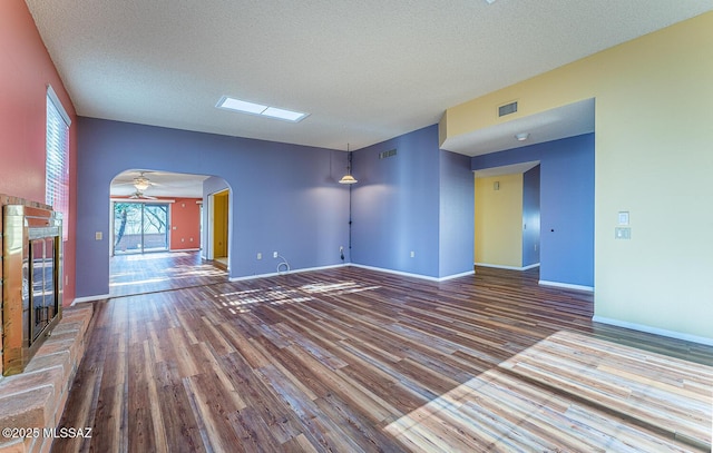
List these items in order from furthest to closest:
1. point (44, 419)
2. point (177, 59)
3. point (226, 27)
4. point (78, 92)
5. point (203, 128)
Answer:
point (203, 128) → point (78, 92) → point (177, 59) → point (226, 27) → point (44, 419)

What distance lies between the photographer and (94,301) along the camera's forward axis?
15.6 ft

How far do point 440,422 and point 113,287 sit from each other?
6585 mm

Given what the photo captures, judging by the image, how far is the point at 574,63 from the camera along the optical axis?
11.7ft

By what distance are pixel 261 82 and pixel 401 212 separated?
391 centimetres

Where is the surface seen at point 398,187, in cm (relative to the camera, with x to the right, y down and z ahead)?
(96, -90, 674)

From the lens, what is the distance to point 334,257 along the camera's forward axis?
7.82 m

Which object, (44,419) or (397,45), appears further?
(397,45)

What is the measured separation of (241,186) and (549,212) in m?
6.22

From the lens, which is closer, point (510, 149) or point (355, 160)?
point (510, 149)

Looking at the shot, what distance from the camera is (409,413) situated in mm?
1905

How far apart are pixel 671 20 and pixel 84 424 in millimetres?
5841

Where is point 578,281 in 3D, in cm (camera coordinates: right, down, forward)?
(397, 98, 525)

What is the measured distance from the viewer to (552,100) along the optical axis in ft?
12.4

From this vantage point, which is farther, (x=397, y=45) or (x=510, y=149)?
(x=510, y=149)

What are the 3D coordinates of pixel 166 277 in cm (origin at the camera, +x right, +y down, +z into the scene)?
(-437, 118, 675)

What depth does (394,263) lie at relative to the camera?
6.87m

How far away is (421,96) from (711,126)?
10.2 ft

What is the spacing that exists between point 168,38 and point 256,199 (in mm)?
3767

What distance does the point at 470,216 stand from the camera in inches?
262

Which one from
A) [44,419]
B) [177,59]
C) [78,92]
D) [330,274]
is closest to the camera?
[44,419]

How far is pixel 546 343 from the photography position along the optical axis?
116 inches

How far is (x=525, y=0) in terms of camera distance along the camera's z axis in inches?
99.6
